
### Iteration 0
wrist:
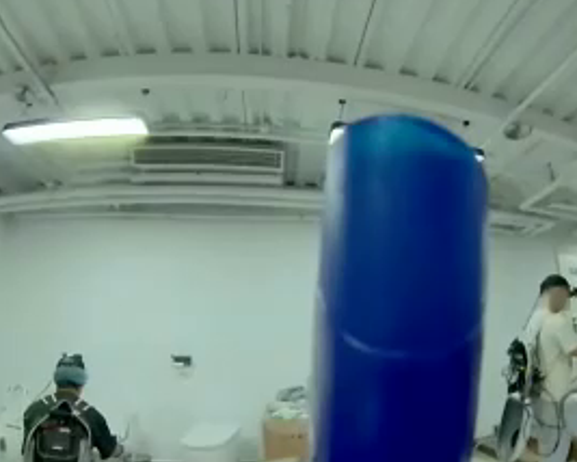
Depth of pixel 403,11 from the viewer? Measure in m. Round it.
about 1.6 meters

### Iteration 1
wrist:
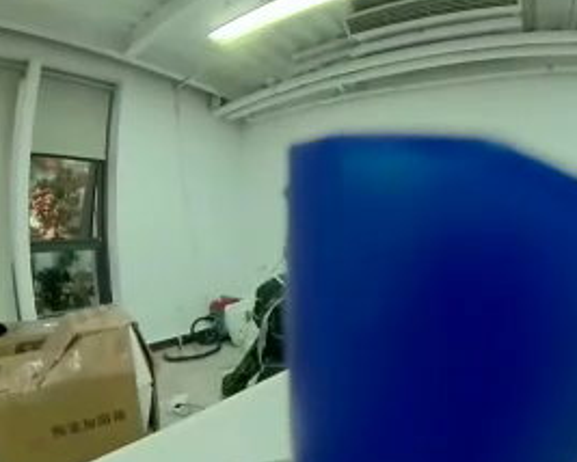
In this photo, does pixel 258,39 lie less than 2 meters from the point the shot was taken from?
no

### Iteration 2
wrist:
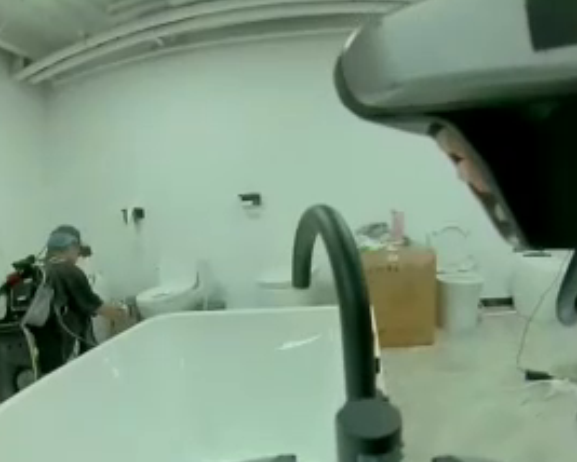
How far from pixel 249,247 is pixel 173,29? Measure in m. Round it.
about 1.9 meters
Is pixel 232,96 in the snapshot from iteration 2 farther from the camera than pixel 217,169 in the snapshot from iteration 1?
no
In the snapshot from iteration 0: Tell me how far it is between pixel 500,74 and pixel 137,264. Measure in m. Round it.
about 3.4 meters
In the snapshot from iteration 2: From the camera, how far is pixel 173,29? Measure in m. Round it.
about 2.6 meters
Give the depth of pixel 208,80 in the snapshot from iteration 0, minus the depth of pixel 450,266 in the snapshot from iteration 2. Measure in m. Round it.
-0.3 meters
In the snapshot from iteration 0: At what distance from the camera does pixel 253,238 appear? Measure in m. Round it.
about 3.3 meters
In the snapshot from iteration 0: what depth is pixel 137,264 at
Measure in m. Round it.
about 3.2 meters
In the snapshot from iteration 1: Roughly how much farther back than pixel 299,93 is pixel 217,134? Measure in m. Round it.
about 0.7 meters
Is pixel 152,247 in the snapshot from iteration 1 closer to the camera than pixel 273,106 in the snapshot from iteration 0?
no
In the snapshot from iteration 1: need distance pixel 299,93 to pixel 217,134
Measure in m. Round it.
about 1.1 meters
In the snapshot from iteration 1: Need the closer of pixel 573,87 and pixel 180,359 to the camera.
pixel 573,87
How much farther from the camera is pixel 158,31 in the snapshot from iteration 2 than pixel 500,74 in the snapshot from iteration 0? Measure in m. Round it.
0.7 meters
